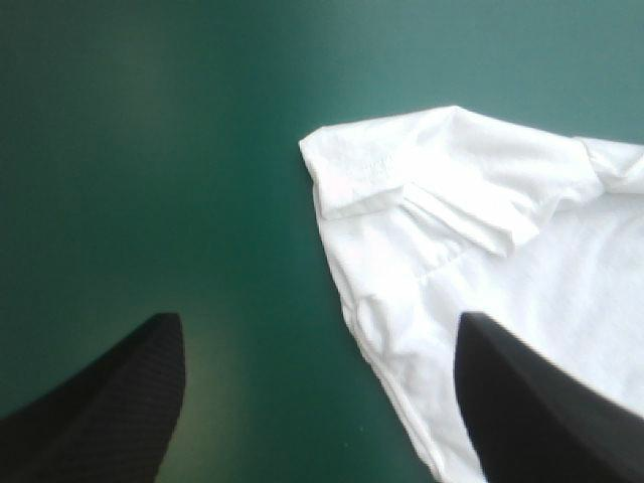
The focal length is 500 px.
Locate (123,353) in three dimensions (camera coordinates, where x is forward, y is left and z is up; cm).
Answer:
(9.4, 3.7, -2.6)

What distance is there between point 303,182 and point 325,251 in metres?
0.05

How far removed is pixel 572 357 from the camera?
28.2 cm

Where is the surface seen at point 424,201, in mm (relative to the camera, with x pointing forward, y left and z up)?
(300, -64, 9)

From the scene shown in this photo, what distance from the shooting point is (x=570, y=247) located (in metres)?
0.29

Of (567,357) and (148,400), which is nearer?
(148,400)

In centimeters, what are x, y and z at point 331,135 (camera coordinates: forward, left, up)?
(31.1, -0.8, 5.1)

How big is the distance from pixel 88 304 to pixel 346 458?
0.19m

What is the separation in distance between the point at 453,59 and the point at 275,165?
0.428 feet

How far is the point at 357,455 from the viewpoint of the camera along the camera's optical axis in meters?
0.29

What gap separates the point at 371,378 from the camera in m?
0.30

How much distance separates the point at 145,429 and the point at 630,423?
3.26 inches

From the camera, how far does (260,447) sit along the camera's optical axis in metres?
0.30

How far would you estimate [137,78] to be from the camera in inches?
13.17

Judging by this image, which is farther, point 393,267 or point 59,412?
point 393,267

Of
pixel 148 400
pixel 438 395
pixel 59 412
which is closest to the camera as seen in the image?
pixel 59 412

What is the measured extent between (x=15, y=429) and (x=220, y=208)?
0.25m

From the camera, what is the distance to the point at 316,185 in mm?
309

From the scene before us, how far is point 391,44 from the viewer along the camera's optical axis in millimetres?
320

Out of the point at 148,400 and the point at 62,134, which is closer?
the point at 148,400

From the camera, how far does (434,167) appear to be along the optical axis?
0.995 ft

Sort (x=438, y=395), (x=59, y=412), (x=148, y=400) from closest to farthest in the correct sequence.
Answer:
(x=59, y=412)
(x=148, y=400)
(x=438, y=395)

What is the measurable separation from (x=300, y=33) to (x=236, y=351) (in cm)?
20.8
